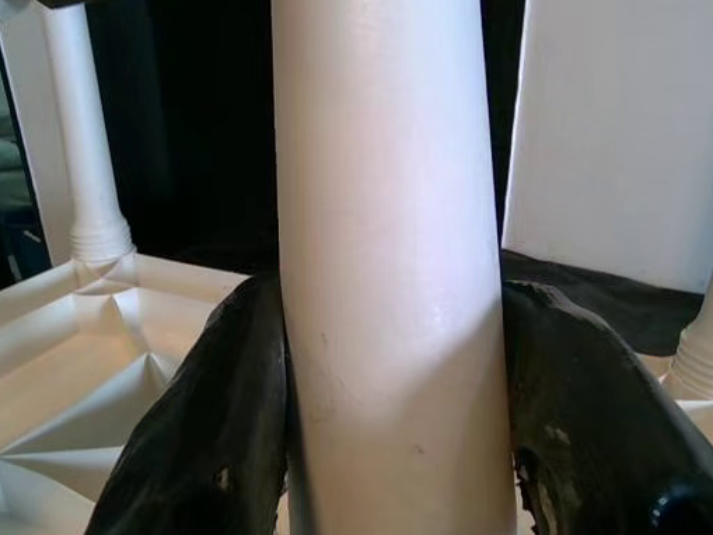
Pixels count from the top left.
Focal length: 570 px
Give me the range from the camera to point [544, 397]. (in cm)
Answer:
6.9
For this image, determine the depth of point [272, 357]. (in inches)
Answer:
2.9
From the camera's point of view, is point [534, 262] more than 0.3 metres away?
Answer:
Yes.
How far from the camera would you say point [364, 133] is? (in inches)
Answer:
2.9
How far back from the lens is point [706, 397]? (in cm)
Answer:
29.3
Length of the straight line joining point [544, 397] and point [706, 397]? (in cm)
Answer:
27.7
